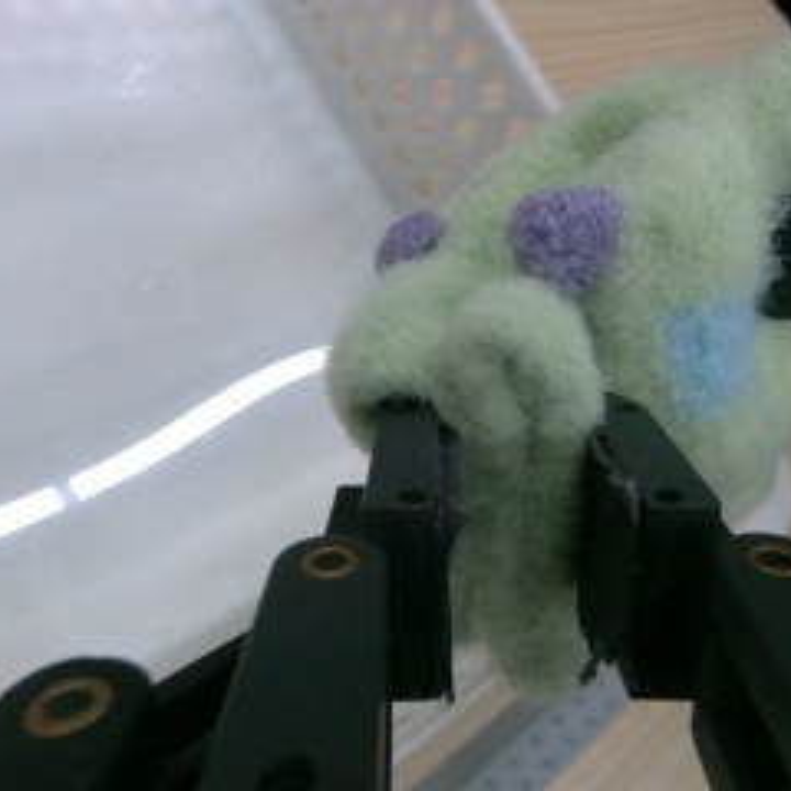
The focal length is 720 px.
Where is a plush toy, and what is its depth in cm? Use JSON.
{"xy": [571, 291], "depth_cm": 9.3}
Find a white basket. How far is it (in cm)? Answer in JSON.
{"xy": [28, 156], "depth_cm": 21.0}
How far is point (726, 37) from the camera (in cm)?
46.0
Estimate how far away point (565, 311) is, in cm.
9.0
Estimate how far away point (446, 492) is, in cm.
8.1
